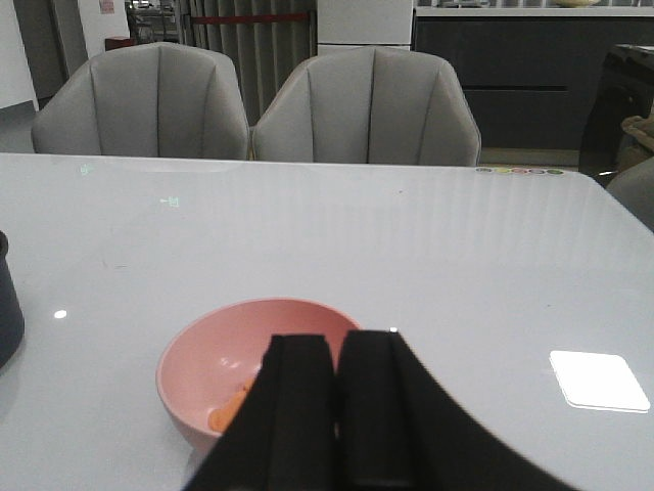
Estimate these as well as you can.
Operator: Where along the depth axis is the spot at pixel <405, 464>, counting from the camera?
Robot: about 0.079 m
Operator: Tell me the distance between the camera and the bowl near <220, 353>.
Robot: about 0.382 m
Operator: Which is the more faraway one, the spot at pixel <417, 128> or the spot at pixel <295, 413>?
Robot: the spot at pixel <417, 128>
